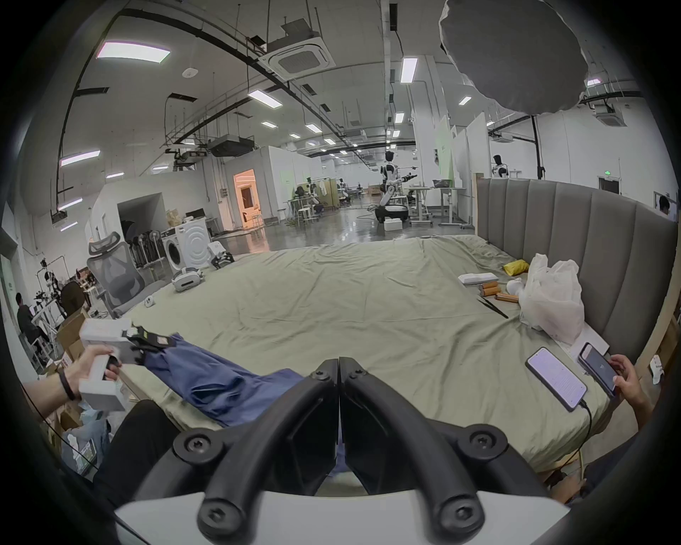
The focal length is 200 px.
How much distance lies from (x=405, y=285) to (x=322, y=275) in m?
0.344

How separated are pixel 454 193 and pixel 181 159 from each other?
8853 millimetres

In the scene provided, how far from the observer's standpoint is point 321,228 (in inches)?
187.02

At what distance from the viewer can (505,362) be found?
293 millimetres

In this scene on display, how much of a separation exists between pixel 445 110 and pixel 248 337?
7034mm

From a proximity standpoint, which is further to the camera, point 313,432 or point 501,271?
point 501,271

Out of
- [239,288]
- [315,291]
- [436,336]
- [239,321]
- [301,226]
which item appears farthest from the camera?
[301,226]

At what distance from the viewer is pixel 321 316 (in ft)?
1.838

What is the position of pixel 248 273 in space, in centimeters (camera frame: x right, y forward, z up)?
(-48.8, 99.3, -0.1)

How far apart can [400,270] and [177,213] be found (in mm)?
3126

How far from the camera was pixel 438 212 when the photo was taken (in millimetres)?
4741

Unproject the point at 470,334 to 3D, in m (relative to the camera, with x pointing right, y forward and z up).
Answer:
(0.300, 0.392, -0.142)

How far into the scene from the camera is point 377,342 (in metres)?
0.436

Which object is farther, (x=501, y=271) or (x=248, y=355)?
(x=501, y=271)

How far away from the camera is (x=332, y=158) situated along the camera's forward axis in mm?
6578

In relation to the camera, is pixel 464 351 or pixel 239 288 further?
pixel 239 288

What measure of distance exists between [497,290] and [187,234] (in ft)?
10.758

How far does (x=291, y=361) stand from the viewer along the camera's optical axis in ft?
1.343

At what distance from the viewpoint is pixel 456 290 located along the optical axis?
565 millimetres

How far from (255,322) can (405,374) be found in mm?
445

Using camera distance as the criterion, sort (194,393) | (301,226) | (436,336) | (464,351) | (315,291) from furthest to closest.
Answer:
(301,226)
(315,291)
(436,336)
(464,351)
(194,393)

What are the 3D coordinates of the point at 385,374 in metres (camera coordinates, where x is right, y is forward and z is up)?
(0.086, 0.349, -0.195)

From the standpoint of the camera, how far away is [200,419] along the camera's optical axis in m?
0.257
